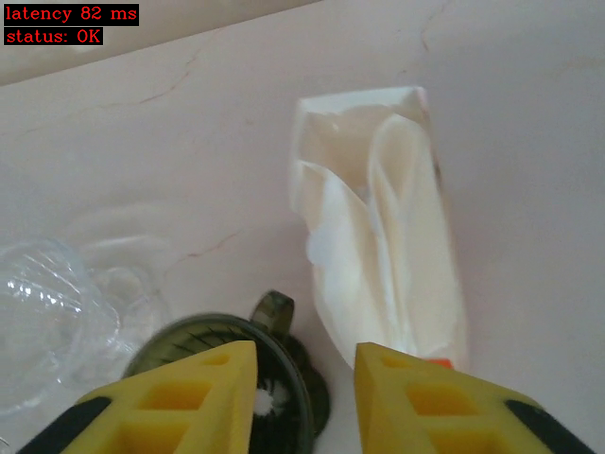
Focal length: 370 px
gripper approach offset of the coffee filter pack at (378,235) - 7 cm
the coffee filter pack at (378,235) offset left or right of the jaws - right 3 cm
